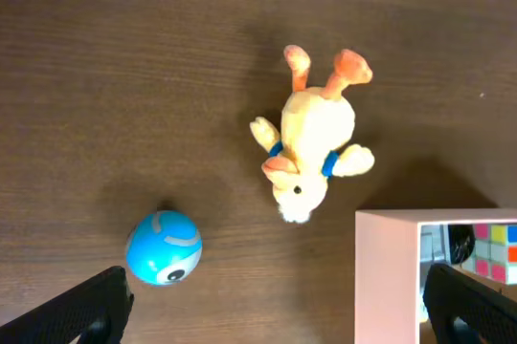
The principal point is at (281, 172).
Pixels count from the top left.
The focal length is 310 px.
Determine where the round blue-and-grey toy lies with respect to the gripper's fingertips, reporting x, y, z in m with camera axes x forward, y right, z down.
(0.139, -0.087, 0.021)
